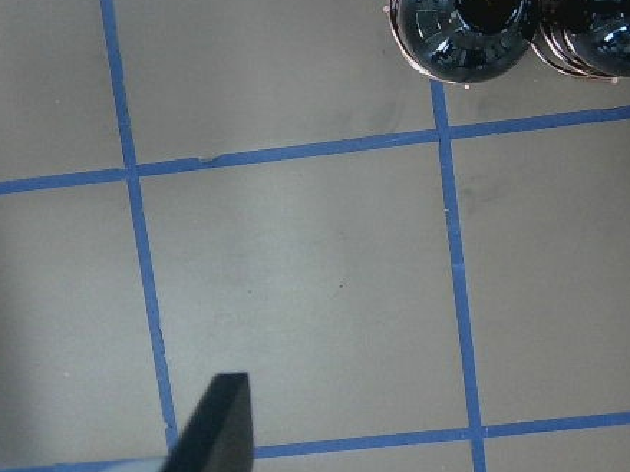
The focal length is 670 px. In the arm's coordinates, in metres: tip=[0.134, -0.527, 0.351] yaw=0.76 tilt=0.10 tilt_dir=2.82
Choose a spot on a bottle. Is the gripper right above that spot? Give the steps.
Bottle: at (468, 16)
Spot straight below the gripper: (437, 202)
Gap right in the picture ≈ 0.012 m
Gap up in the picture ≈ 0.100 m
Picture right, in the arm's axes = (cos(yaw), sin(yaw)) = (cos(0.76), sin(0.76)) = (0.725, 0.689)
Picture up, in the arm's axes = (-sin(yaw), cos(yaw)) = (-0.689, 0.725)
Move = gap right × picture right + gap up × picture up = 0.012 × (0.725, 0.689) + 0.100 × (-0.689, 0.725) = (-0.060, 0.081) m
Target = tip + move = (0.134, -0.527) + (-0.060, 0.081) = (0.074, -0.446) m
Distance to move = √((-0.060)² + 0.081²) = 0.101 m
Lined up (within 0.02 m)? 0.101 ≥ 0.02, so no
